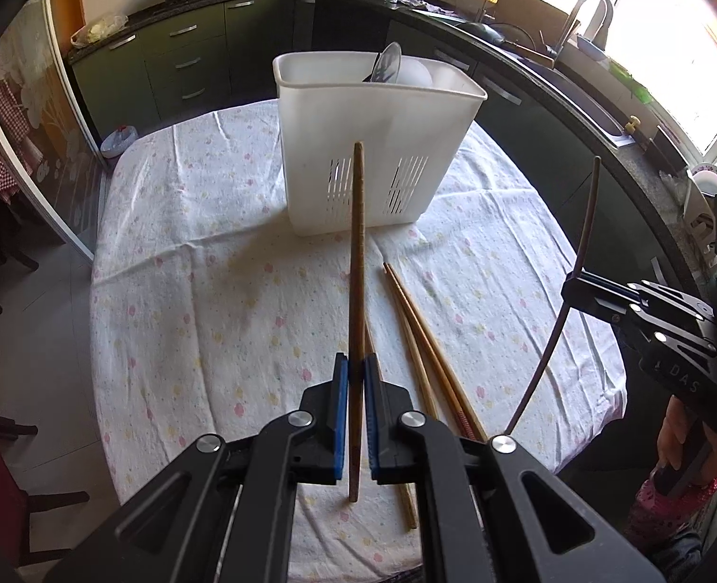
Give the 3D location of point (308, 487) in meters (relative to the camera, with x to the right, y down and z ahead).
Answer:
(-0.037, 0.147, 0.180)

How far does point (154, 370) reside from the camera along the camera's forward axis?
19.6cm

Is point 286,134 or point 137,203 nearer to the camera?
point 286,134

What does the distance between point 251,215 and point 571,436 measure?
406 mm

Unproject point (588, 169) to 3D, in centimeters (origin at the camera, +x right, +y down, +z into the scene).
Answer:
(51.1, -27.0, 45.4)

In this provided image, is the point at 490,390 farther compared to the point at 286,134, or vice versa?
the point at 490,390

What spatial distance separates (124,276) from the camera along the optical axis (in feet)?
0.736

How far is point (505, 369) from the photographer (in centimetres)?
24.3

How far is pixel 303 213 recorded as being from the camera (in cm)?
23.8

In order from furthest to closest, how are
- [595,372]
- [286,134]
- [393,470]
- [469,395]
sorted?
[595,372]
[469,395]
[286,134]
[393,470]

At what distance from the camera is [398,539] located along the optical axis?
0.169 meters

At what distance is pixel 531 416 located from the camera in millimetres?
226

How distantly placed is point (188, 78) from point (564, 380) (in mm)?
1952

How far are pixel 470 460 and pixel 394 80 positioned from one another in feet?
0.729

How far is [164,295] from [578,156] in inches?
30.44

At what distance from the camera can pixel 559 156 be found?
50.6cm

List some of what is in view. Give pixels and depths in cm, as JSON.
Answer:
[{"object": "tabletop", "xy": [191, 289], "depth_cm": 23.1}]

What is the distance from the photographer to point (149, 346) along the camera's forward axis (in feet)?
0.670
